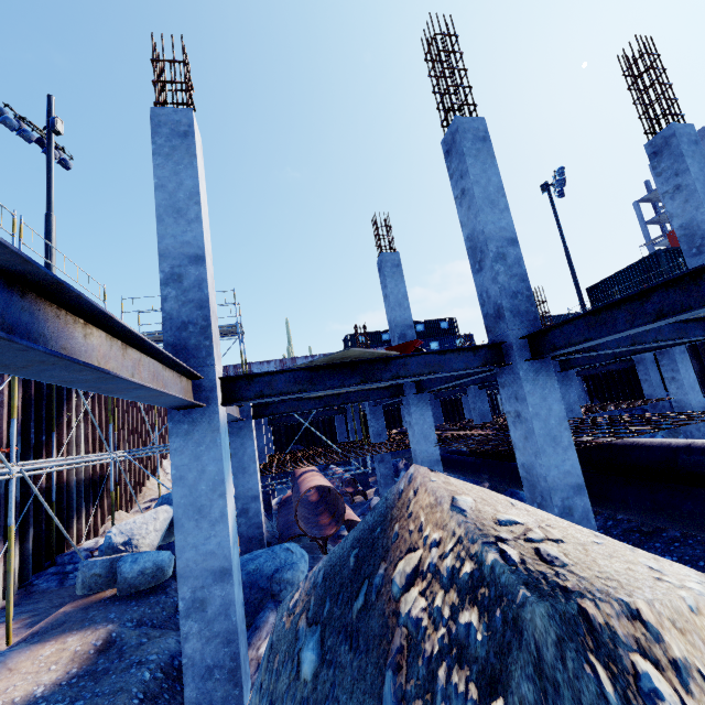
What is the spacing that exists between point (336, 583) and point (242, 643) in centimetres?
292

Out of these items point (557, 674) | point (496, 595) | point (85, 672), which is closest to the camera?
point (557, 674)

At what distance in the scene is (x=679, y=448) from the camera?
5617 mm

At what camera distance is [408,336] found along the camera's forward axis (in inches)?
419

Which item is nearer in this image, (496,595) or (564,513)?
(496,595)

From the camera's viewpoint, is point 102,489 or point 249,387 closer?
point 249,387

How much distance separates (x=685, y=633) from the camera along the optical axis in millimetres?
1292

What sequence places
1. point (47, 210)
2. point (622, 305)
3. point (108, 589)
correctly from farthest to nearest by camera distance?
point (47, 210), point (108, 589), point (622, 305)

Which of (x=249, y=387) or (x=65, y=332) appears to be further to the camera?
(x=249, y=387)

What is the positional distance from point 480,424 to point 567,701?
15.2 meters

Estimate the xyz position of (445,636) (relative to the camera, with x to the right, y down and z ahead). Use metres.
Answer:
(0.39, 1.20, 1.50)

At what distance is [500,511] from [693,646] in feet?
2.48

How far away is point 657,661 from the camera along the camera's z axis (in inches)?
48.3

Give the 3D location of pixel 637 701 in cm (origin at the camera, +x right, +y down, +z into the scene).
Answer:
(93, 114, 115)

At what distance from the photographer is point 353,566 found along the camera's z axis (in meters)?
2.31

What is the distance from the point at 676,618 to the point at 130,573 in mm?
8692

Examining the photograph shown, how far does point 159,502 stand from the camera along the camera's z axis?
10.3 metres

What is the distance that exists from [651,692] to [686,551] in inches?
291

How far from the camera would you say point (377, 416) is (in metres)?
15.0

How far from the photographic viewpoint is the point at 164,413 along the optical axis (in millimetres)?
20797

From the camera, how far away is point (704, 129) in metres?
55.0

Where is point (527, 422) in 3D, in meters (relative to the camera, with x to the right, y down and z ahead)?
(2.67, 1.07, 5.40)

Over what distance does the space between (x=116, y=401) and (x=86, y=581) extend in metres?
9.25
